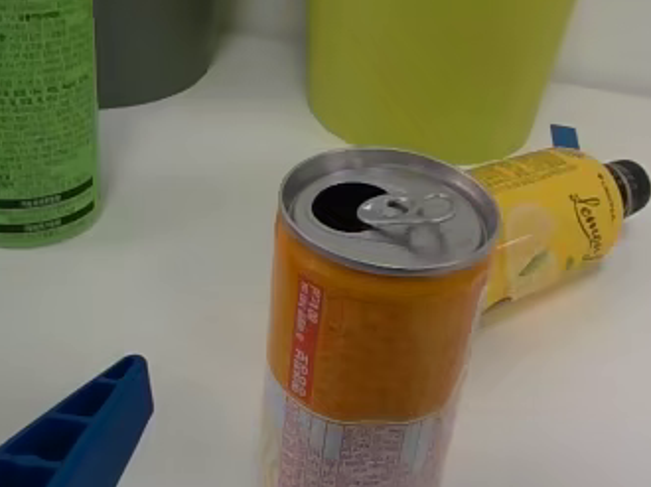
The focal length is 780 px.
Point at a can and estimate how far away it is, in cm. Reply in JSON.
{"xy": [379, 290], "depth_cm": 16.2}
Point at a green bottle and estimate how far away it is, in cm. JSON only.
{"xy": [30, 32], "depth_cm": 30.3}
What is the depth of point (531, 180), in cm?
34.8
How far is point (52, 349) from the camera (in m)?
0.299
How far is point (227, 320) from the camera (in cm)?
33.0
